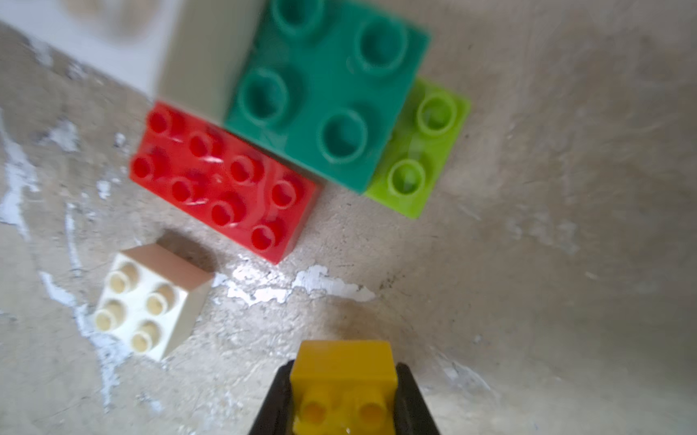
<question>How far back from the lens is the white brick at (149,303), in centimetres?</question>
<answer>Around 10.0 cm.</answer>
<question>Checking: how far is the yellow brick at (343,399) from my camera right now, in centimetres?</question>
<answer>7.7 cm, roughly.</answer>
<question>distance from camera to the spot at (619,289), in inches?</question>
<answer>4.4 in or so.</answer>
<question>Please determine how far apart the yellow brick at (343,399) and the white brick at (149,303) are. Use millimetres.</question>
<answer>That's roughly 79 mm.</answer>
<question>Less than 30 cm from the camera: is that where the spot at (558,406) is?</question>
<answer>yes</answer>
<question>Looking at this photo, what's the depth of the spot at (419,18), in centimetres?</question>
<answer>Estimated at 10.7 cm.</answer>
